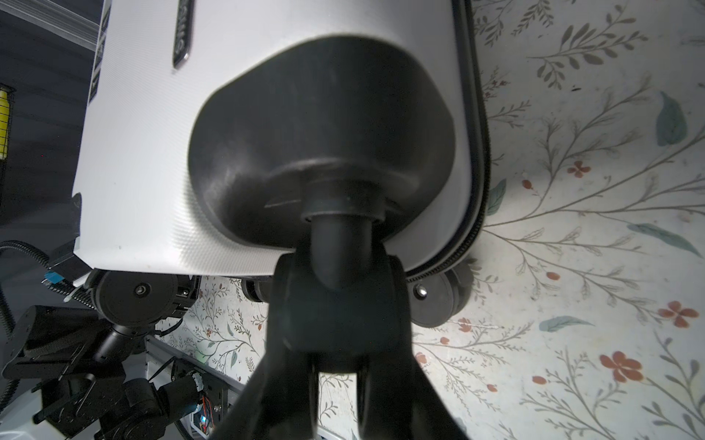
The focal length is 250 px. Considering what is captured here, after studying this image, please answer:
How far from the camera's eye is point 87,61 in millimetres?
624

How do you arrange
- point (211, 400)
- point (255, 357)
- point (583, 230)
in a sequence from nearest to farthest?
point (583, 230), point (255, 357), point (211, 400)

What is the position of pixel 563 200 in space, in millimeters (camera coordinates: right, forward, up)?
(176, 194, 10)

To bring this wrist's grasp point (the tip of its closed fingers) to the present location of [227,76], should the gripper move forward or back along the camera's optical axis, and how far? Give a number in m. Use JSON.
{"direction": "back", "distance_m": 0.017}

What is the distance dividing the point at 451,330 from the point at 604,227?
0.140 metres

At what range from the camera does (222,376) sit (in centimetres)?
45.4

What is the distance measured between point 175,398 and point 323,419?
55.0 centimetres

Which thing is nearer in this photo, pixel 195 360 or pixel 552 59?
pixel 552 59

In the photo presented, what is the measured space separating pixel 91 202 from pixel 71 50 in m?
0.765

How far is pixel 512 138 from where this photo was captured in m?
0.216

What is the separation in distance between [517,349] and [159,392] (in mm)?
566

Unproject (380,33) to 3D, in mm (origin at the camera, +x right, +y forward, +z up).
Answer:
(10, 63, 43)

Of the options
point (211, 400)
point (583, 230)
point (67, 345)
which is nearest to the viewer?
point (583, 230)

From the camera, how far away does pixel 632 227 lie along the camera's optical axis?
0.562 feet

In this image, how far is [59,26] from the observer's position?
57.8 cm

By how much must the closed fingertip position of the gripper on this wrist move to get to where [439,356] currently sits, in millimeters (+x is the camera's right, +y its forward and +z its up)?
(98, 145, -80)

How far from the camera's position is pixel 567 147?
0.637 ft

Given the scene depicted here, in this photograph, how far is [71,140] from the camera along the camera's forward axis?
59.1cm

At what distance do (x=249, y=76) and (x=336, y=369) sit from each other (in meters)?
0.076

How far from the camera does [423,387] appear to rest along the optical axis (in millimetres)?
63

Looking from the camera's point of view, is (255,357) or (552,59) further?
(255,357)

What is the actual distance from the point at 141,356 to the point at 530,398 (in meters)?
0.869

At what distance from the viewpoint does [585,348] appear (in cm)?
18.1

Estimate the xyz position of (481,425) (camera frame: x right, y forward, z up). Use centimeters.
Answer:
(12.4, 21.6, -17.4)

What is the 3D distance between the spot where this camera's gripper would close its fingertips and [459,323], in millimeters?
183

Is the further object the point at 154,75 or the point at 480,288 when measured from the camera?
the point at 480,288

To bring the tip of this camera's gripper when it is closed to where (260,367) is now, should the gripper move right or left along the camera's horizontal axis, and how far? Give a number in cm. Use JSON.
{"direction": "left", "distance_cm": 2.0}
